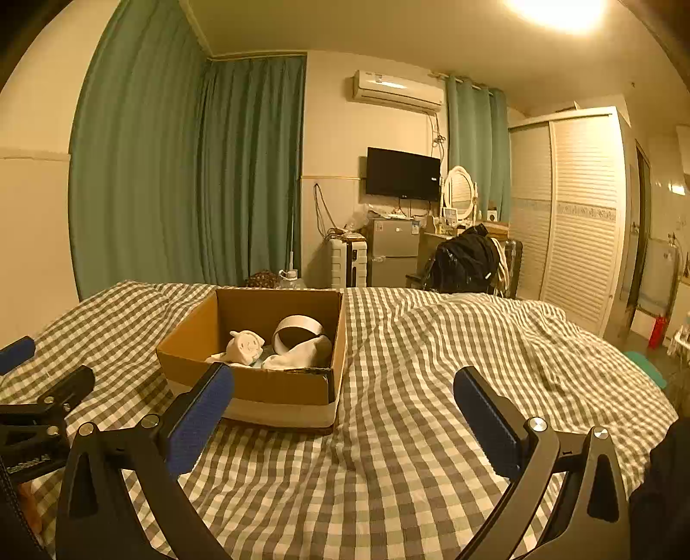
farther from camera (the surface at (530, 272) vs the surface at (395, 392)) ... The surface at (530, 272)
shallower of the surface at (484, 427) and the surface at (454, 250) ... The surface at (484, 427)
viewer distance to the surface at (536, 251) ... 2.20 m
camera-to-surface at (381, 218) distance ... 2.05 m
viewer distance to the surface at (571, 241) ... 1.74 m
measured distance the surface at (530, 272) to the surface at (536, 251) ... 0.24 m
